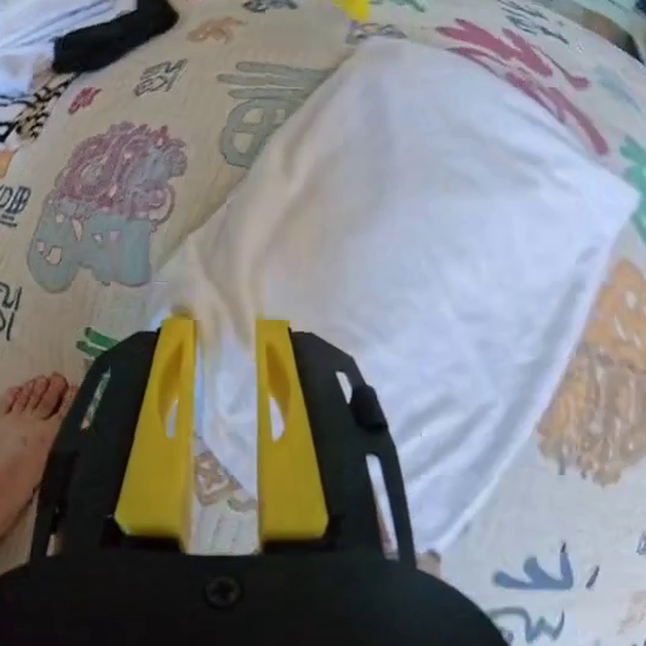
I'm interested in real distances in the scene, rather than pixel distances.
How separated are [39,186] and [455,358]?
474mm

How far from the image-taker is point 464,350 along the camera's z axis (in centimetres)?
23.1

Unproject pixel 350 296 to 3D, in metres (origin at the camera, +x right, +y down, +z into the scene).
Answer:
(0.018, -0.017, 0.224)

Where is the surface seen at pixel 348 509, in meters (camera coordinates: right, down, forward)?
(0.007, 0.038, 0.064)

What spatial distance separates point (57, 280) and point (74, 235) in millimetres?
51

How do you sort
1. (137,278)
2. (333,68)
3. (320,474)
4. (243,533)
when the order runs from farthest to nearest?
(333,68) → (137,278) → (243,533) → (320,474)

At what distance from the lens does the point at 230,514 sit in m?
0.220

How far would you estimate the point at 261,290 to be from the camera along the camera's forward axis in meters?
0.218

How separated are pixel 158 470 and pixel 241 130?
0.324 metres

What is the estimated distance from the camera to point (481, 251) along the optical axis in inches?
9.31

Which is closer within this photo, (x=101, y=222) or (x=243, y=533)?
(x=243, y=533)

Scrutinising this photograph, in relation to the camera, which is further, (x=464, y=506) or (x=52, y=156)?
(x=52, y=156)

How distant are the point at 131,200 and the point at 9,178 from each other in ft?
0.810

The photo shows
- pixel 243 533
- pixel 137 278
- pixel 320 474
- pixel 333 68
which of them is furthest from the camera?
pixel 333 68

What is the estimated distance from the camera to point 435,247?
0.232 m

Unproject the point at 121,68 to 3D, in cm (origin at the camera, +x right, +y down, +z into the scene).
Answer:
(-25.0, -36.0, 33.3)

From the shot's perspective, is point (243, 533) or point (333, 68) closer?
point (243, 533)

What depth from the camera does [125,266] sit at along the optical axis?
0.268 metres

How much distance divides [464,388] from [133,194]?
0.331 m

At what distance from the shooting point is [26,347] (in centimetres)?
26.0

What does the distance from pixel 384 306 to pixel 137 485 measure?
0.627 feet

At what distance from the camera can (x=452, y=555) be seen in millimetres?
214

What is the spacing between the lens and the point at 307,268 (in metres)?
0.223
